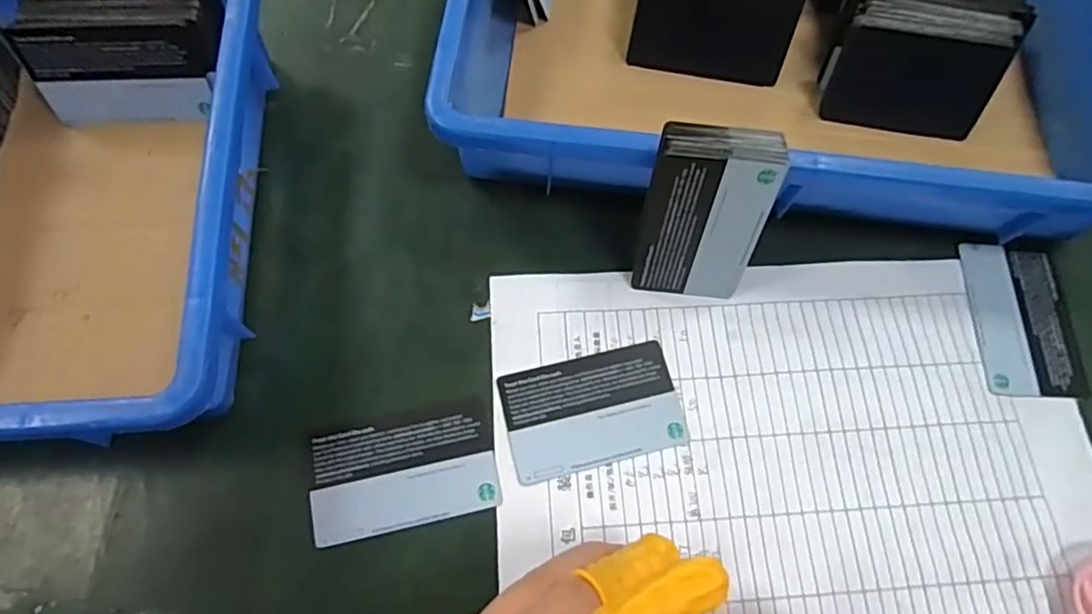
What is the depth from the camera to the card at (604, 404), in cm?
30.4
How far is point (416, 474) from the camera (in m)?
0.29
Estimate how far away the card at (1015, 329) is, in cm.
33.3
